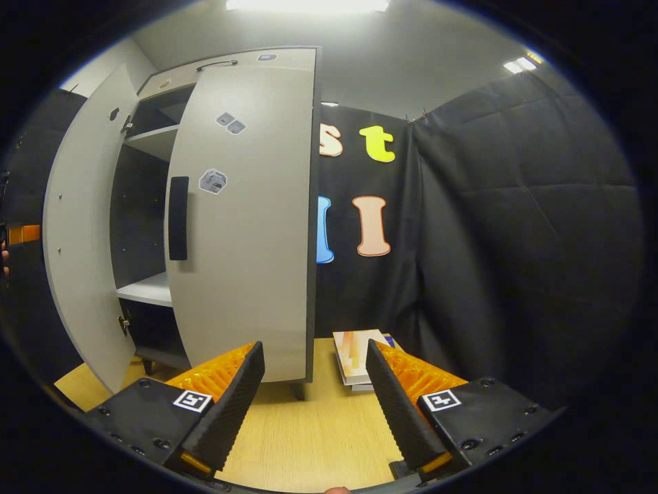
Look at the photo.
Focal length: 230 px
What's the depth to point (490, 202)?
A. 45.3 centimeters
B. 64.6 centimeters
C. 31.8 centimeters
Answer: B
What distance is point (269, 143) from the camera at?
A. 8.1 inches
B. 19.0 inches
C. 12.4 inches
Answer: C
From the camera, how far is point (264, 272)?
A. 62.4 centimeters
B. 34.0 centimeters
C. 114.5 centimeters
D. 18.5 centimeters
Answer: B
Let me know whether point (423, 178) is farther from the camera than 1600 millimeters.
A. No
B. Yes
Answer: A
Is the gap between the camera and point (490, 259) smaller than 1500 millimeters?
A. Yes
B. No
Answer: A
